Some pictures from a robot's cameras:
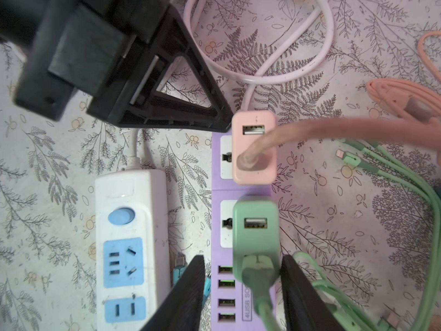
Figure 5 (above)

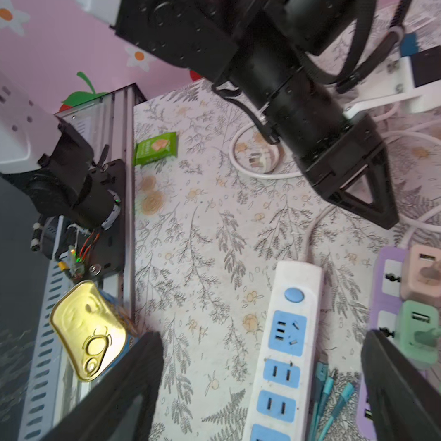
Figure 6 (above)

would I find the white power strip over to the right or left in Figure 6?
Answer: Right
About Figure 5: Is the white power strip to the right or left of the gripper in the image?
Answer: Left
